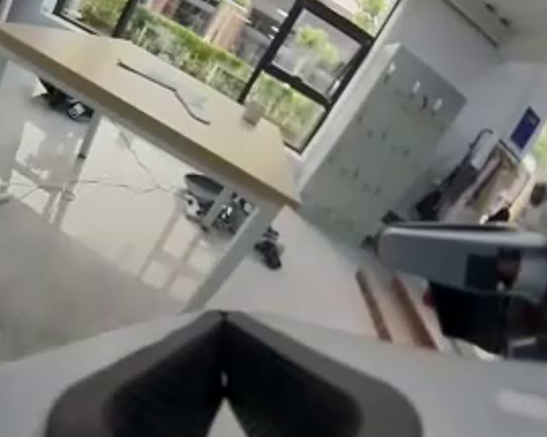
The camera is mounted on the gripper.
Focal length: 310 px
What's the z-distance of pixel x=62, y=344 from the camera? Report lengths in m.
about 0.769 meters
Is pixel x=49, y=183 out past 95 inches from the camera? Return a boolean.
false
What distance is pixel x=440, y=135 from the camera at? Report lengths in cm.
about 269.0 centimeters
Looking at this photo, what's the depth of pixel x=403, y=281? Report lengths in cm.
about 253.8 centimeters
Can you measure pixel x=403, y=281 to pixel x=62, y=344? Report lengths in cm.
about 243.6 centimeters
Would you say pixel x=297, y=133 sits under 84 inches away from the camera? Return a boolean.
false
